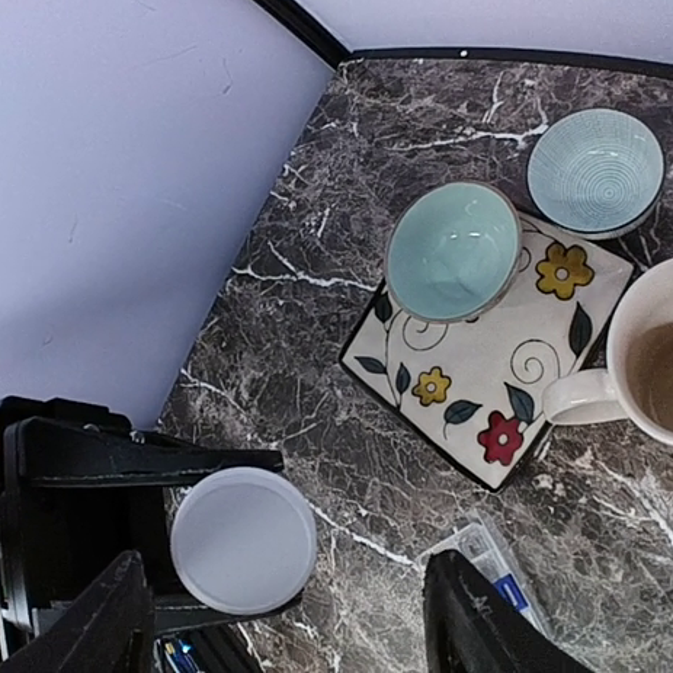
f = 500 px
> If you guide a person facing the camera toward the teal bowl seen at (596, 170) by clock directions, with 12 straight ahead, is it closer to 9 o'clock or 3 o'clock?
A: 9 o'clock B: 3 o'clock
A
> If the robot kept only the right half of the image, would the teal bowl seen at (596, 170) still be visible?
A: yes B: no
A
